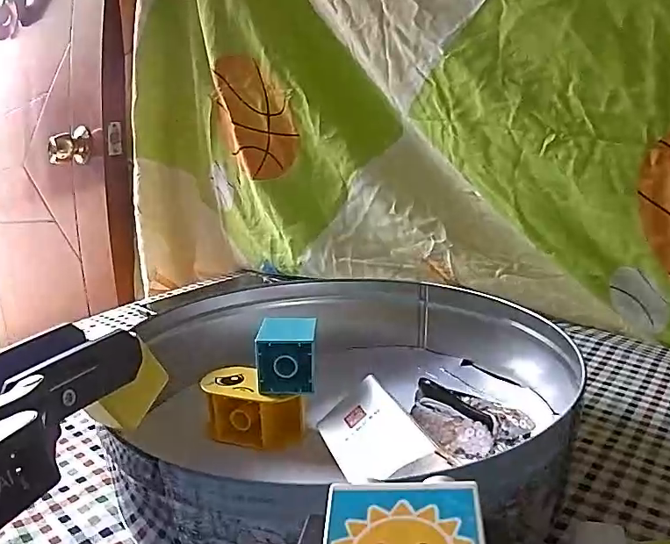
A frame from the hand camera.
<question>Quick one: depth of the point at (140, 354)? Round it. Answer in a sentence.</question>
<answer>In camera coordinates, the point at (140, 354) has a depth of 0.18 meters.</answer>
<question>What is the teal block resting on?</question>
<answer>The yellow block</answer>
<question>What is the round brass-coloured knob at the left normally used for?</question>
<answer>Opening the door</answer>
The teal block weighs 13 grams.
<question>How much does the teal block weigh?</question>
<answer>The teal block weighs 13 grams.</answer>
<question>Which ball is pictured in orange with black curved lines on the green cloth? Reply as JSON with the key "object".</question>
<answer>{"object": "basketball"}</answer>
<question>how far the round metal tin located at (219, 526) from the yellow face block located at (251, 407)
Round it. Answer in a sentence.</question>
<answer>The straight-line distance between the round metal tin located at (219, 526) and the yellow face block located at (251, 407) is 0.12 meters.</answer>
